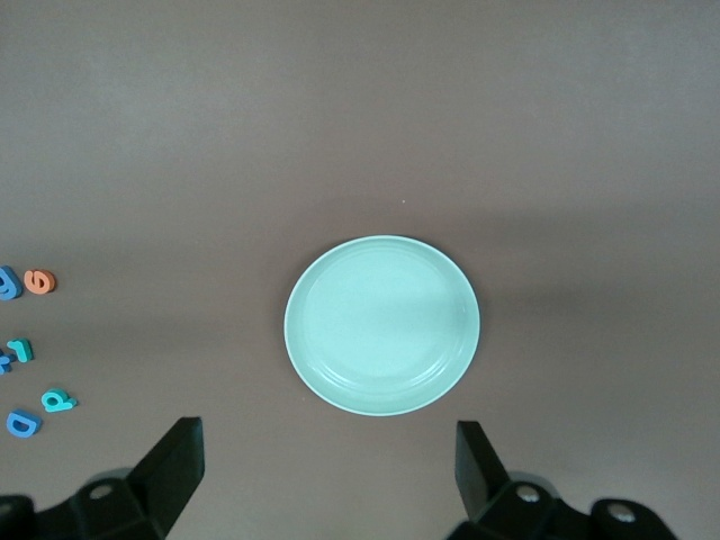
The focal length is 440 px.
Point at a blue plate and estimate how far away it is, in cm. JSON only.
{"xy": [384, 314], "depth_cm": 46.0}
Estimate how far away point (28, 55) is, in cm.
39.2
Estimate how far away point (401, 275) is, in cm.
44.7
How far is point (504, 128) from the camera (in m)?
0.411
